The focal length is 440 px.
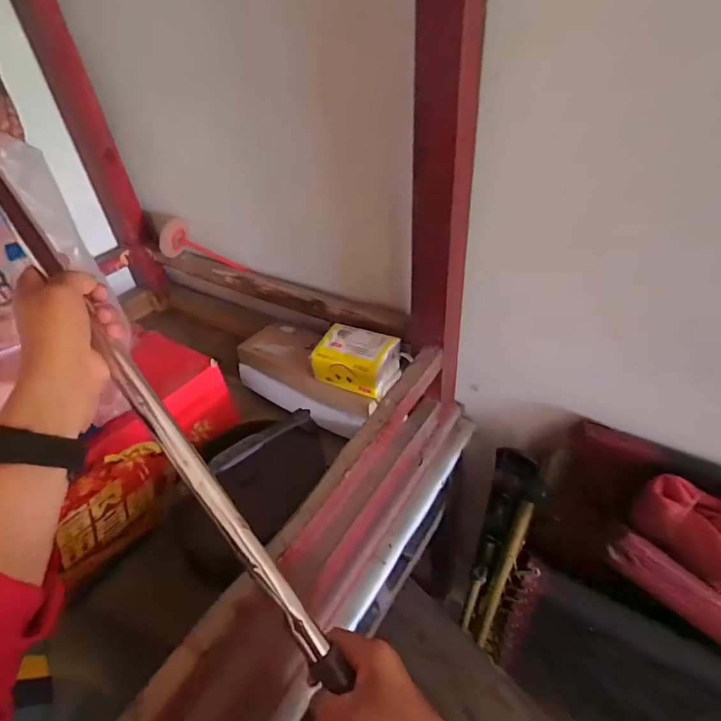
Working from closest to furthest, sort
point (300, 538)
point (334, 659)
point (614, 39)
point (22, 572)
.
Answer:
point (22, 572) < point (334, 659) < point (300, 538) < point (614, 39)

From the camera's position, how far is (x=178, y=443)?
1.210ft

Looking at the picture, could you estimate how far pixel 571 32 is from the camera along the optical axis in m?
0.664

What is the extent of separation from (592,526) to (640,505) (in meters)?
0.131

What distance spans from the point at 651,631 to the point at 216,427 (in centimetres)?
76.6

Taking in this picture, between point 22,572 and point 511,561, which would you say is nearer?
point 22,572

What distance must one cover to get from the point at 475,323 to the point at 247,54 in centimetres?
64.2

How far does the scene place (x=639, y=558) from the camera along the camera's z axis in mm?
593

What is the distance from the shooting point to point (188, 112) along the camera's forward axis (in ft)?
2.941

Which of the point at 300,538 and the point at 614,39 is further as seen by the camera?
the point at 614,39

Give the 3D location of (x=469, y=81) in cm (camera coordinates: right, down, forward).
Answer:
(11.9, -30.2, 47.5)

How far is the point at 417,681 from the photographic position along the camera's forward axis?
78.6cm

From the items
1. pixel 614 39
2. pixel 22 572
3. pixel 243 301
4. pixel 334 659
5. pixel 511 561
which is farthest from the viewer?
pixel 243 301

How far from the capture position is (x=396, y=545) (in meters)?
0.676

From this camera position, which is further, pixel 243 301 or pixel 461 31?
pixel 243 301

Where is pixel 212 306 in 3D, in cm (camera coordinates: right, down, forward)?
(-36.1, -13.2, 107.0)

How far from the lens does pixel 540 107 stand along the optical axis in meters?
0.692

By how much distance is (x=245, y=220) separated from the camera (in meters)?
0.953

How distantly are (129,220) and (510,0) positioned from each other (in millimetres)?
922

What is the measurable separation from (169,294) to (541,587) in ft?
3.615

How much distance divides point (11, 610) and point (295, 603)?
188 mm

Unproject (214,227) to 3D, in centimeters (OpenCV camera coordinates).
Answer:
(-33.2, -30.1, 99.3)

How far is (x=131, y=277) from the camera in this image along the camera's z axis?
3.839 feet
